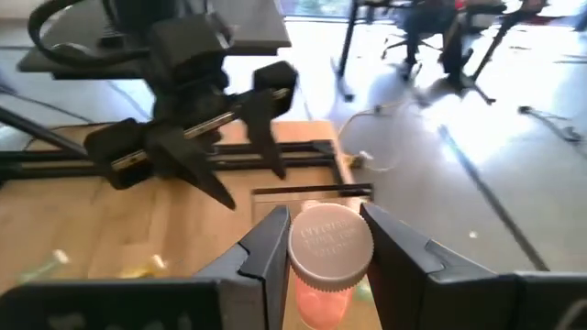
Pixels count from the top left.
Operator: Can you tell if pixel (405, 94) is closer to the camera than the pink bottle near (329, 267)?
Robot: no
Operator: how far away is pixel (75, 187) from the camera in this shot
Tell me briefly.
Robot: Its depth is about 0.64 meters.
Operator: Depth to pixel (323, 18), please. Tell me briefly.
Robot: Somewhere near 3.59 meters.
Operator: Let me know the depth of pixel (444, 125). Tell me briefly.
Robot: About 2.40 meters from the camera.
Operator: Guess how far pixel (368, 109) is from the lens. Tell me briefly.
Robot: I'd estimate 2.43 meters.
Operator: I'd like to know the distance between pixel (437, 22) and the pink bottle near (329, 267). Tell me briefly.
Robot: About 2.98 meters apart.
